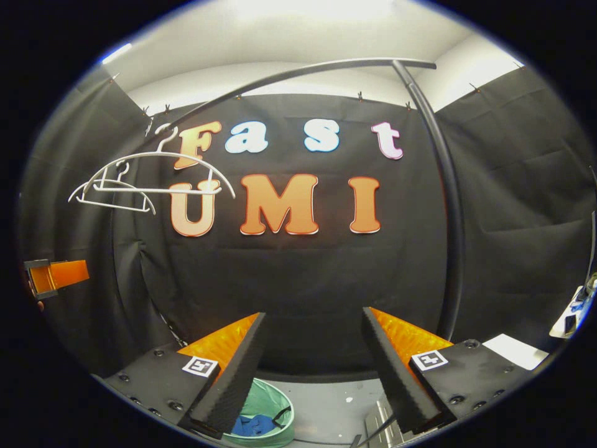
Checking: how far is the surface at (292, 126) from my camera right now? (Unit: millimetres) Close to 1000 mm.
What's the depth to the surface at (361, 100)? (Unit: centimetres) That's 105.5 cm.
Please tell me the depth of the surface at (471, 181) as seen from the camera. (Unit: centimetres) It's 83.9 cm away.
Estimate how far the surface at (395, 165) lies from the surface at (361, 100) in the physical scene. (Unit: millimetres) Looks like 582 mm.
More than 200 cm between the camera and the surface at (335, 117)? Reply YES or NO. NO
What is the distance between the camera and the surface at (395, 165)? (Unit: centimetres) I'd estimate 100.0 cm.
